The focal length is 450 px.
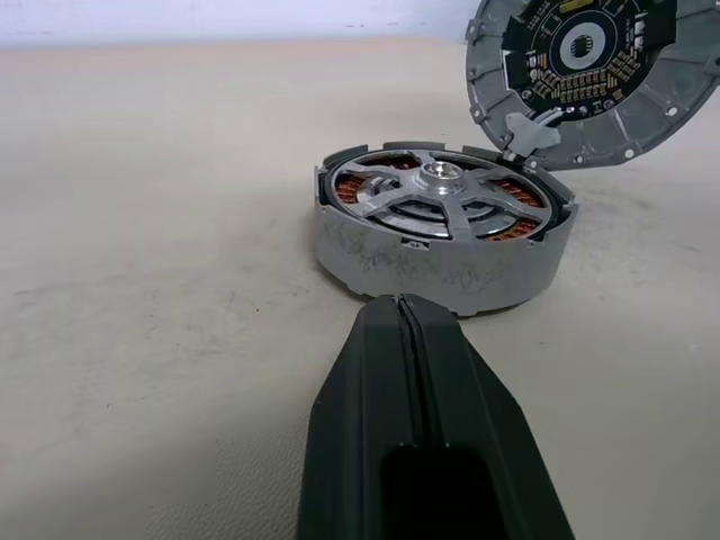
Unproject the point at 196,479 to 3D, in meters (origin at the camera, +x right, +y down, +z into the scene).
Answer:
(-0.036, 0.046, 0.096)

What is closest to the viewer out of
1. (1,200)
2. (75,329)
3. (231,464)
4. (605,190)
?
(231,464)

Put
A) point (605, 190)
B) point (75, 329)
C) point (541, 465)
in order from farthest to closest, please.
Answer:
point (605, 190) → point (75, 329) → point (541, 465)

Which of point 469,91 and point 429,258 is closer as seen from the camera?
point 429,258

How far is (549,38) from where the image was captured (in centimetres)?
16.4

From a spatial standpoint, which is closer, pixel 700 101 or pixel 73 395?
pixel 73 395

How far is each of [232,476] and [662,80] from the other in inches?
6.87

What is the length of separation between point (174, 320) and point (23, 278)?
6.3 centimetres

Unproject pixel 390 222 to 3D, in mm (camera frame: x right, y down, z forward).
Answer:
(10, -16, 146)

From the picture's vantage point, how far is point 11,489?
3.67 inches

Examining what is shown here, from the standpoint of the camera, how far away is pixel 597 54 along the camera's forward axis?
6.14 inches

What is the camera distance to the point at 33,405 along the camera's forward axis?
110mm

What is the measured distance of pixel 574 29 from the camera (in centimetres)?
15.8

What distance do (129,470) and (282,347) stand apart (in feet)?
0.16

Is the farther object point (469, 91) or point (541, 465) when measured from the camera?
point (469, 91)

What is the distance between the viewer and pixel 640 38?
0.15 metres

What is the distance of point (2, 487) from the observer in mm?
93

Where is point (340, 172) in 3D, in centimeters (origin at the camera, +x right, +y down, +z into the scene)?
(-0.8, -3.8, 17.3)

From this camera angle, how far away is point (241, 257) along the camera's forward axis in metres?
0.17

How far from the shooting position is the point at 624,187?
252mm

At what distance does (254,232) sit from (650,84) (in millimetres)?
156

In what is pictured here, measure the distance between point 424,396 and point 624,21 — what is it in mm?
155

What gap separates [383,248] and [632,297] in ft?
0.32
